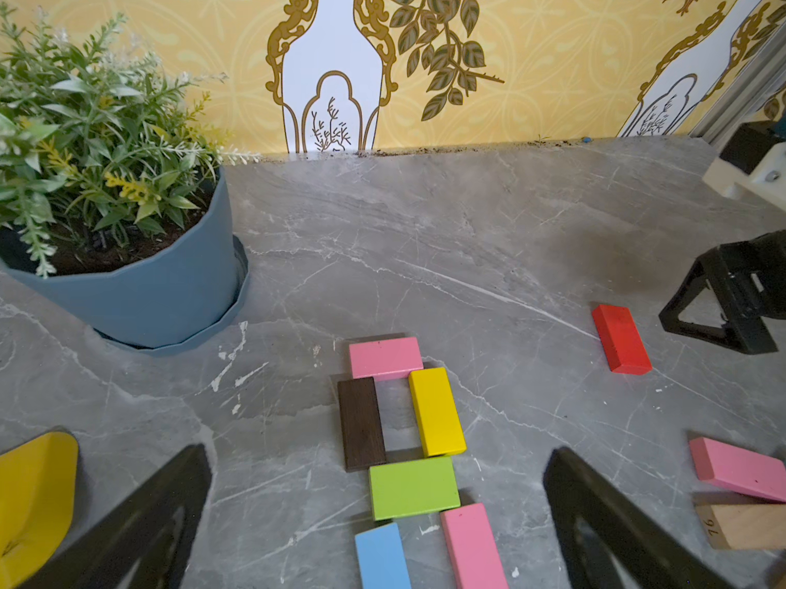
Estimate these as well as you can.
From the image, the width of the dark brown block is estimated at 0.030 m.
